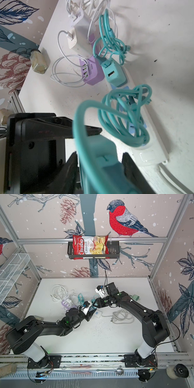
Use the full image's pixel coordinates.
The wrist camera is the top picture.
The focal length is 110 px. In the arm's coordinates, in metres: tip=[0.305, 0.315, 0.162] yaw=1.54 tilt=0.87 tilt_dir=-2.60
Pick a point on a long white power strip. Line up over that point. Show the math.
Long white power strip: at (152, 156)
Spot straight below the gripper: (140, 138)
Error right in the image ≈ 0.024 m
Error up in the image ≈ -0.021 m
Image right, in the arm's axes = (cos(yaw), sin(yaw)) = (cos(1.54), sin(1.54)) = (0.031, 1.000)
Image up, in the arm's axes = (-sin(yaw), cos(yaw)) = (-1.000, 0.031)
Move = error right * image right + error up * image up = 0.024 * (0.031, 1.000) + (-0.021) * (-1.000, 0.031) = (0.022, 0.023) m
New position = tip + move = (0.305, 0.315) + (0.022, 0.023) = (0.327, 0.338) m
Length of the move = sqrt(0.022^2 + 0.023^2) = 0.032 m
Lined up already (within 0.02 m)? 0.032 >= 0.02, so no
